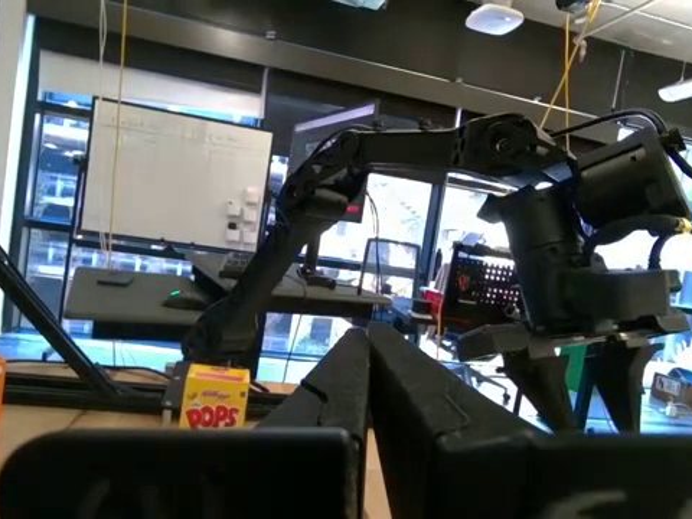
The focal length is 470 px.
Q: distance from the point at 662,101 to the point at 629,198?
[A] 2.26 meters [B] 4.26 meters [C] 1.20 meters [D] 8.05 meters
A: B
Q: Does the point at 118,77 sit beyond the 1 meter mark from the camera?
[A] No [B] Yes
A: B
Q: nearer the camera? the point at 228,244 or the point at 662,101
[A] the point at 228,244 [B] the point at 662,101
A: A
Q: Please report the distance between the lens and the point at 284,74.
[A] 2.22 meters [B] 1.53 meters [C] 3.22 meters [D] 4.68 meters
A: C
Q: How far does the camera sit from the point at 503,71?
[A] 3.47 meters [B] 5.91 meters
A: A
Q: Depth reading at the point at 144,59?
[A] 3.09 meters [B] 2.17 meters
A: A
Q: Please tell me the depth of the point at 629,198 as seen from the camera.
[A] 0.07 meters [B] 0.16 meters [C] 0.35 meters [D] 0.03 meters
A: C
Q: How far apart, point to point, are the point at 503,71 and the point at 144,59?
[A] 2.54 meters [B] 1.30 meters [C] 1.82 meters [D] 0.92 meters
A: A
